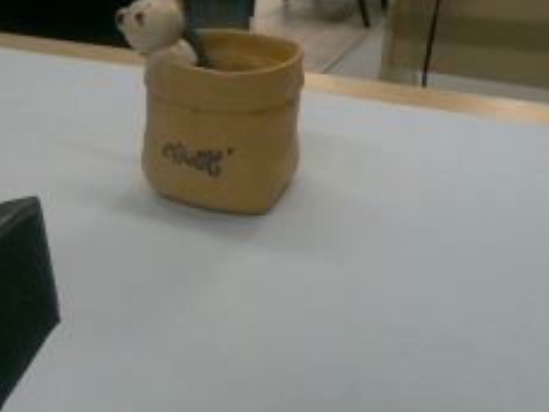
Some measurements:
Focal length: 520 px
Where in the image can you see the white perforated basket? no white perforated basket in view
